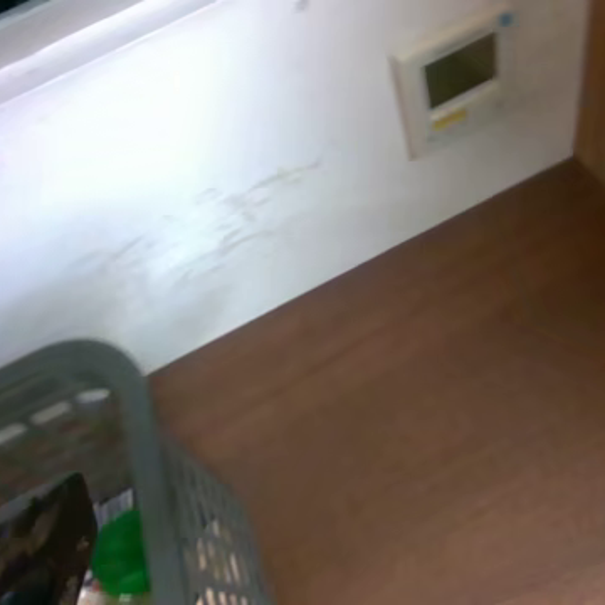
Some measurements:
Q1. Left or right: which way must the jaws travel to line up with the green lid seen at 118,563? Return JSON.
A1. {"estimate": "left"}

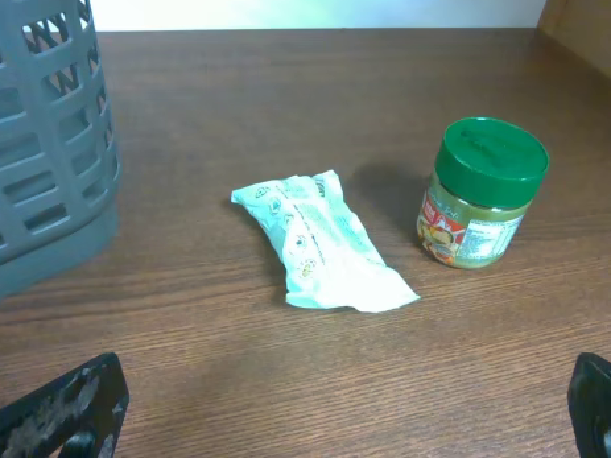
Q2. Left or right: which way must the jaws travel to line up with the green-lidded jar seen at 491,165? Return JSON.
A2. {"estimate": "right"}

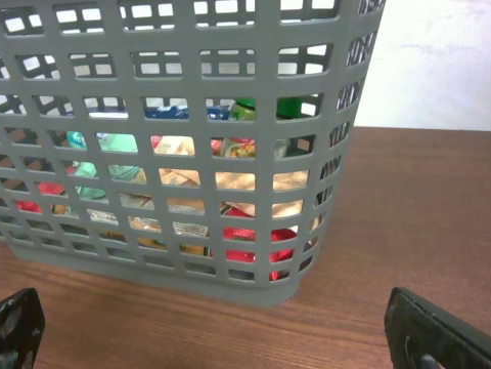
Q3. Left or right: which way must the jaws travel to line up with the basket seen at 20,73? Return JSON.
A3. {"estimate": "left"}

